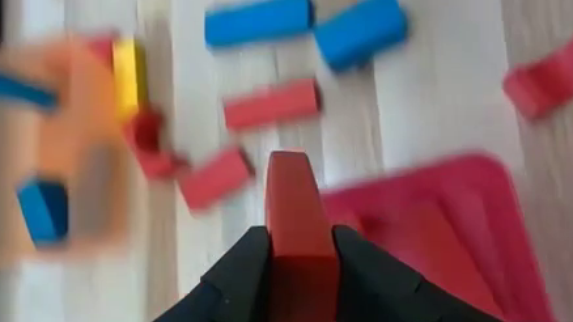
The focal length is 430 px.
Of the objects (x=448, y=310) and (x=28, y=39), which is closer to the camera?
(x=448, y=310)

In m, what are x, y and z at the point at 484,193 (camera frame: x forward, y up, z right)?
(0.274, -0.020, 0.124)

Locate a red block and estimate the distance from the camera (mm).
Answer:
(295, 217), 112 mm

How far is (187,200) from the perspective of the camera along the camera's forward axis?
33.9cm

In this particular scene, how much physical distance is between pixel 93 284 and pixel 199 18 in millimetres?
260

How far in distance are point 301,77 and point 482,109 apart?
5.17 inches

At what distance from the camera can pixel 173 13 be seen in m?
0.389

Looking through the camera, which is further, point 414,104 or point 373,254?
point 414,104

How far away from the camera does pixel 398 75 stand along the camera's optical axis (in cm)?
31.6

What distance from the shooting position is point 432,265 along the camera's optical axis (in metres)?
0.275

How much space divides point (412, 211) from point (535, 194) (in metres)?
0.075

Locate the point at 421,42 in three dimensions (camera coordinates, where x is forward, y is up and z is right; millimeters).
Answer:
(315, 85, 96)

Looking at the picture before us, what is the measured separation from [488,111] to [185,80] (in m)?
0.242

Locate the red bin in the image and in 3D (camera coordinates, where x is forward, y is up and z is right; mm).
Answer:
[449,245], at (275, -54, 103)

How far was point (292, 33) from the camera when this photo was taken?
339 millimetres

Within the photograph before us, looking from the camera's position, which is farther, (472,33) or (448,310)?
(472,33)

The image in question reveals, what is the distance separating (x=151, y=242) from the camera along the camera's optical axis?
360 mm

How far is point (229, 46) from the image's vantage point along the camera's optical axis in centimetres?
35.9

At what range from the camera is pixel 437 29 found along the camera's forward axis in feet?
1.026
